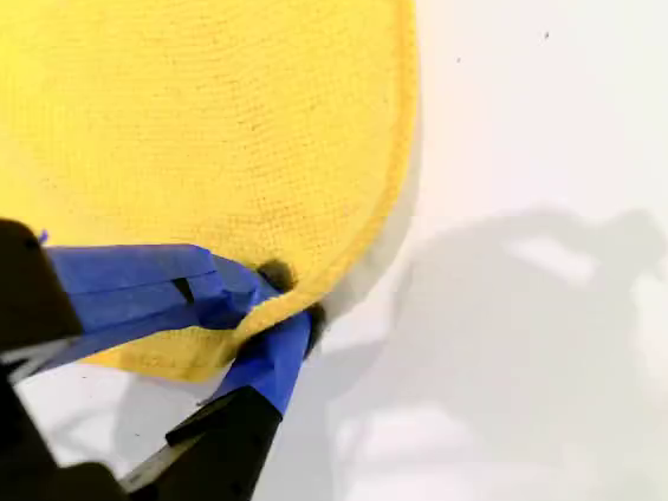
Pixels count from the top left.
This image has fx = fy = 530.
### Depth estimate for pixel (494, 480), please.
139 millimeters.

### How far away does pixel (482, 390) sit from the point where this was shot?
136 millimeters.

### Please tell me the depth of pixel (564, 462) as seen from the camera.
131 millimeters.

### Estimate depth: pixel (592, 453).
128 millimeters.

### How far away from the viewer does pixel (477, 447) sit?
139 millimeters.

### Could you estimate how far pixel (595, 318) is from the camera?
123 millimeters.

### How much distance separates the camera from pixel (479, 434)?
138 millimeters.

